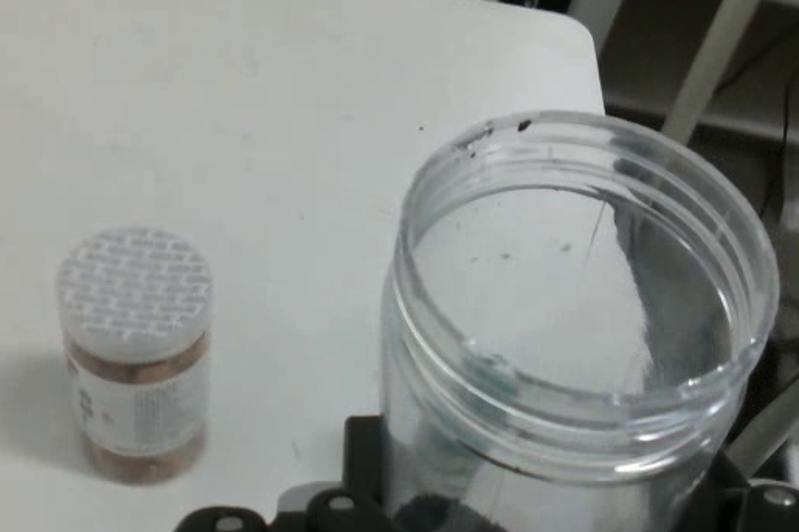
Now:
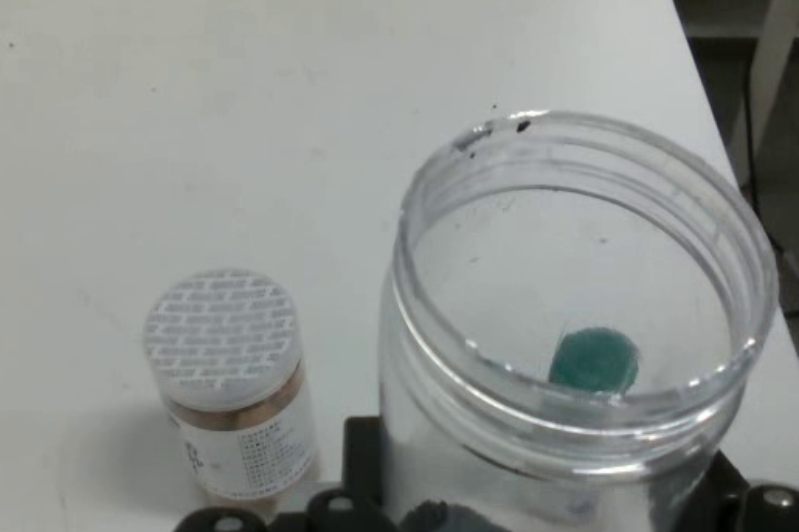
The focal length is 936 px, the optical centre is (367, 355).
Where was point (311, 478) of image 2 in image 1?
[198, 444]
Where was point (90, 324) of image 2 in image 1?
out of view
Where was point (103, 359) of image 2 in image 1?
[1, 298]
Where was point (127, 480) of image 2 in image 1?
[9, 421]
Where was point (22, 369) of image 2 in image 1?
out of view
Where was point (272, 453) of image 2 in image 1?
[164, 413]
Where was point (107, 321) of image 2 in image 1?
[11, 263]
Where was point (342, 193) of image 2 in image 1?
[265, 180]
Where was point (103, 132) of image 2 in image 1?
[34, 76]
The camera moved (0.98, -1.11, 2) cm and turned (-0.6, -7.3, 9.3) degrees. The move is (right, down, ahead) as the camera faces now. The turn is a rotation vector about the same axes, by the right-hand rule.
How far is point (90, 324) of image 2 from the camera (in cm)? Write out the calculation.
Match in image 1: out of view, so can't triangulate
Estimated depth: about 53.9 cm
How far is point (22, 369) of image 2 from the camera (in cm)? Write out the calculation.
Match in image 1: out of view, so can't triangulate
Estimated depth: about 52.3 cm
